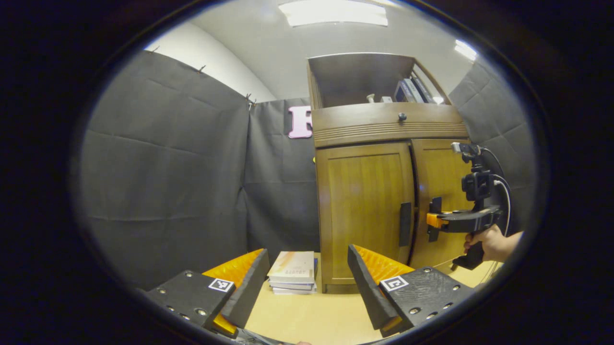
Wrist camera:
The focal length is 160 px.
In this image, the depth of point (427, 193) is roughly 0.341 m.
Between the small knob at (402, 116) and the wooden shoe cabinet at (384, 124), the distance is 0.070 m.
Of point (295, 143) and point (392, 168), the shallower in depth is point (392, 168).
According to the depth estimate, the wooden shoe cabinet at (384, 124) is 0.408 m from the camera.
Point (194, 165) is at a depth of 0.763 m.
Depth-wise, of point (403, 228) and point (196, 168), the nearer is point (403, 228).
